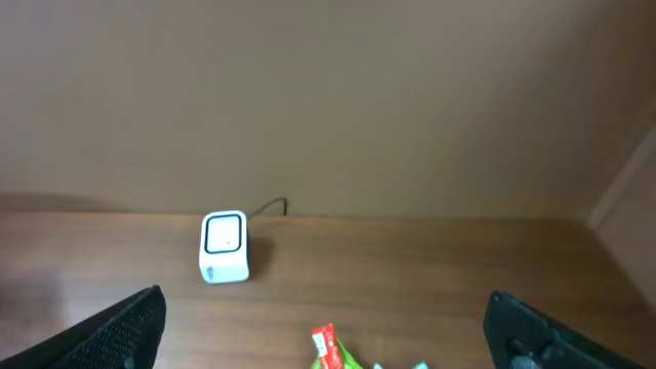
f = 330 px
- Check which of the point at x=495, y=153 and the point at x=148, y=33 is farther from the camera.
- The point at x=495, y=153.
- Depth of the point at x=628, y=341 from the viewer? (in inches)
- Approximately 21.6 inches.
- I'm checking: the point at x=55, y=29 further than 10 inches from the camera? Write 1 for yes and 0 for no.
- 1
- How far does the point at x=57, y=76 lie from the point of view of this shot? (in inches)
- Approximately 23.4 inches.
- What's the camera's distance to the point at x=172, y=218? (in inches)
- Approximately 31.8 inches.
